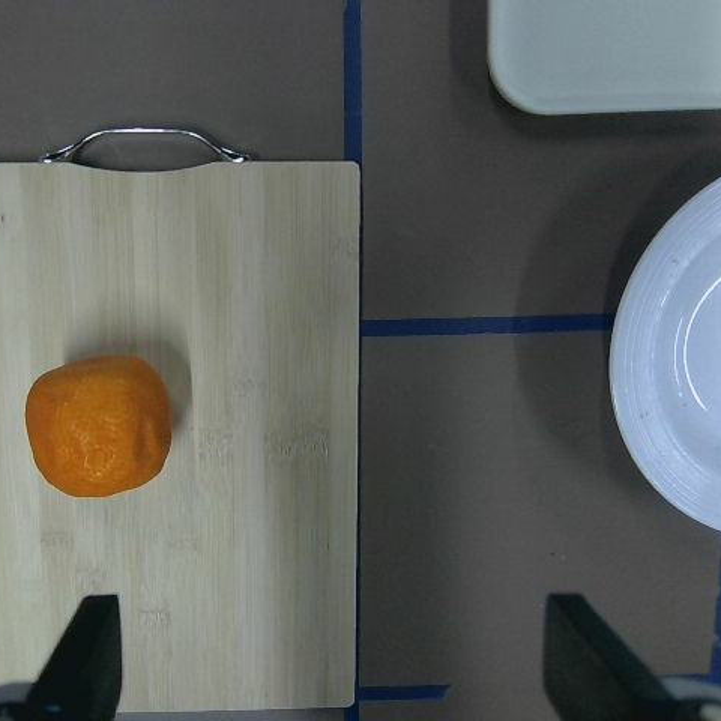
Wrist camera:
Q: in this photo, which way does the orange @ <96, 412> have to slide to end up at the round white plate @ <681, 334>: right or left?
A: Right.
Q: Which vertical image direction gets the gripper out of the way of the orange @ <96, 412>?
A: Down.
